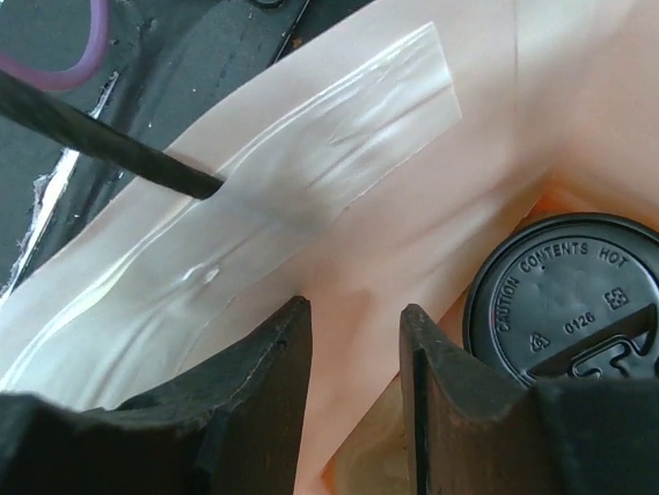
Work out which of the point at column 240, row 392 and the point at column 149, row 94 is closer to the camera.
A. the point at column 149, row 94 B. the point at column 240, row 392
B
How far from the camera would you say the point at column 22, row 42 is?
A. 53.0 centimeters B. 36.3 centimeters C. 24.8 centimeters
C
Estimate, in the real 3D scene, the distance from the point at column 240, row 392 to the point at column 169, row 102.
A. 11.7 centimeters B. 21.6 centimeters
B
What's the depth to the point at column 198, row 14?
A. 47.7 centimeters B. 25.6 centimeters
B
Tell me how far into the scene the point at column 202, row 60 sits, measured from the camera.
A. 14.1 centimeters B. 7.6 centimeters C. 26.1 centimeters
C
